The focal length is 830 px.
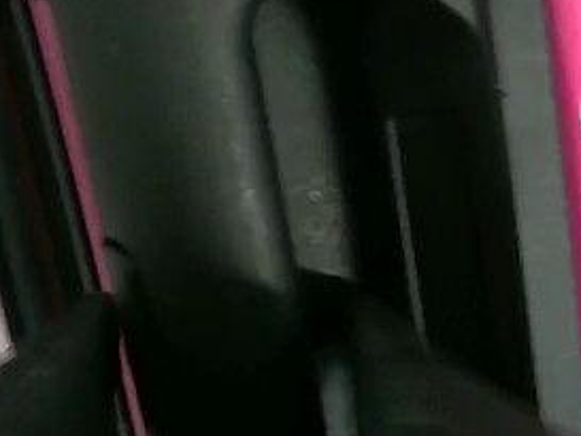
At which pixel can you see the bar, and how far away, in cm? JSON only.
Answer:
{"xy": [235, 377], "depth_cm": 12.2}

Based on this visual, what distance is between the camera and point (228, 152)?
116 millimetres

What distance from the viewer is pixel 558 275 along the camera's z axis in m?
0.128

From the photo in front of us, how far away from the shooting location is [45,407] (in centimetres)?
9.9

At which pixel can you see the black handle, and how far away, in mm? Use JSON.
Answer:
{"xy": [213, 15], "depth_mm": 112}

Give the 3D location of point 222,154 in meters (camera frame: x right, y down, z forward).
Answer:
(-0.010, -0.009, 0.116)

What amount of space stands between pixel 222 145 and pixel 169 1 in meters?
0.021

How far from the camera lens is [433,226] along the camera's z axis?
13.3 centimetres

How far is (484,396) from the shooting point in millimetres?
95

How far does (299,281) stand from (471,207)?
0.096 ft

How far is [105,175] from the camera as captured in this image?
120 mm

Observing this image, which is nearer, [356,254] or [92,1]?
[92,1]

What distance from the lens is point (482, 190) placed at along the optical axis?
128 mm

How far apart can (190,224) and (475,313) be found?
4.8cm

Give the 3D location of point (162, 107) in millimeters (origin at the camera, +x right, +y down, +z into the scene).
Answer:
(-18, -15, 114)

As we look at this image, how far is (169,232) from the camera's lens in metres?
0.118

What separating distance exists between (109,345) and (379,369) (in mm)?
47
